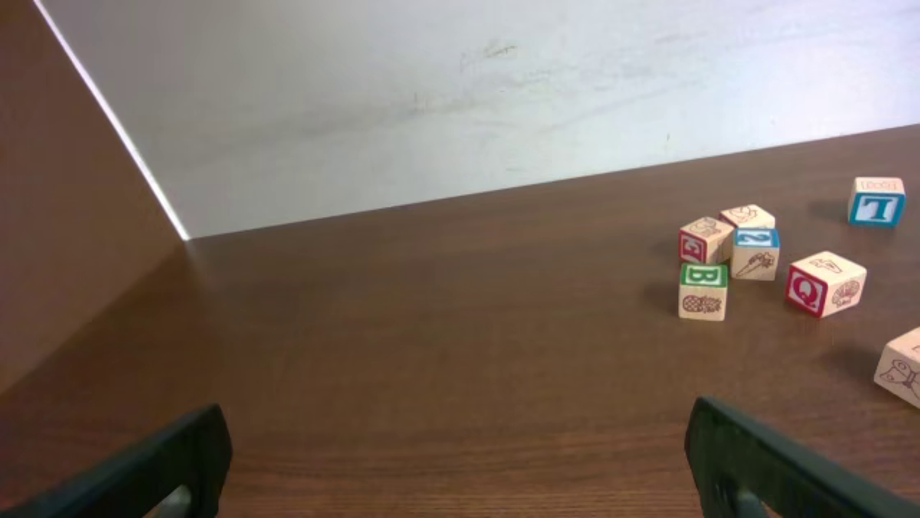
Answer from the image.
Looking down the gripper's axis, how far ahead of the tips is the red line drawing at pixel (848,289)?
~20.0 centimetres.
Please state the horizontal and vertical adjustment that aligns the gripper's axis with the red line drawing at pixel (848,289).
26.1 centimetres right; 8.2 centimetres down.
